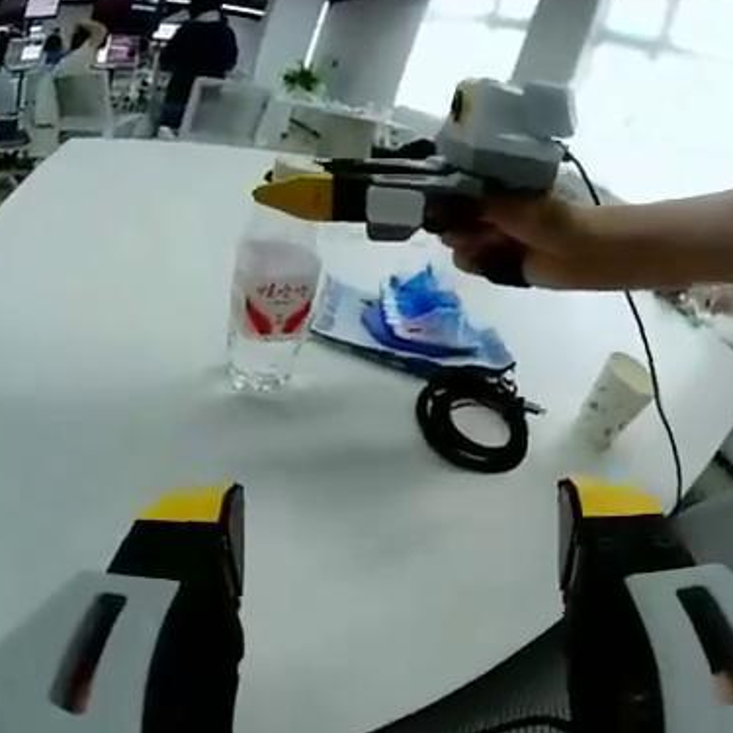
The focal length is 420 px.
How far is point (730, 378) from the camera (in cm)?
70.5
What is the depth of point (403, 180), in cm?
22.3
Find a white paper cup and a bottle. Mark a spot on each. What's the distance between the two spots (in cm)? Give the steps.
White paper cup: at (618, 395), depth ≈ 34.8 cm
Bottle: at (276, 258), depth ≈ 24.9 cm
Offset across the image ≈ 31.2 cm
Depth offset = 34.8 − 24.9 = 9.9 cm
Distance = √(offset across the image² + depth offset²) = √(31.2² + 9.9²) = 32.7 cm
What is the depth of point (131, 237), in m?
0.46
